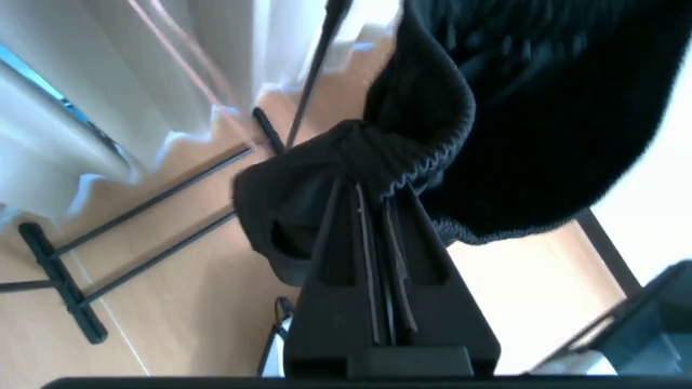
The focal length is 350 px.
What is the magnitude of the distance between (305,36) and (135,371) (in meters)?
1.090

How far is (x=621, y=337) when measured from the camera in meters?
0.399

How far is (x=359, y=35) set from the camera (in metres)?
1.284

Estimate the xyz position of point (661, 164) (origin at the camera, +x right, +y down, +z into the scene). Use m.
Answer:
(1.063, -0.096, 1.174)

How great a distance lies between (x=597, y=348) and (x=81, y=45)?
0.857 meters

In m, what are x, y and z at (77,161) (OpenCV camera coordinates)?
(-0.684, -0.082, 0.902)

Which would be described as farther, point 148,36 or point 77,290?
point 77,290

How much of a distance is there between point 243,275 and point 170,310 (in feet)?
0.784

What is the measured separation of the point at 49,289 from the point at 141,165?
435mm

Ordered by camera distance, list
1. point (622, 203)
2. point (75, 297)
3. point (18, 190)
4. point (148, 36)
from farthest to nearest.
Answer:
point (622, 203) > point (75, 297) > point (18, 190) > point (148, 36)

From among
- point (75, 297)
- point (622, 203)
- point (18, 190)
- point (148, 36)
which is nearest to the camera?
point (148, 36)

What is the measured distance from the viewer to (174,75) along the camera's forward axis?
0.777 m

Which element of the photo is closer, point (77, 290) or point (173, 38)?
point (173, 38)

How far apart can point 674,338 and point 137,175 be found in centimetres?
129.4

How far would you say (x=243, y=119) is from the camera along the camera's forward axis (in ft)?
4.150

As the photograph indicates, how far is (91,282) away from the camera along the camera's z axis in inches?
41.06

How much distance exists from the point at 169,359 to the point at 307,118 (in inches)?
35.80

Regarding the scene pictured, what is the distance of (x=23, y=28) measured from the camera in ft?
1.556

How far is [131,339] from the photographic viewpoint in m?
1.039

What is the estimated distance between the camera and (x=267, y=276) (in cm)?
116.8

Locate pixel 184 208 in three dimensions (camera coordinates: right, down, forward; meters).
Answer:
(-0.517, 0.047, 1.150)

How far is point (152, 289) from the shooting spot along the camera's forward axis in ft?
3.544

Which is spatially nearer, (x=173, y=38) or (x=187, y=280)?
(x=173, y=38)
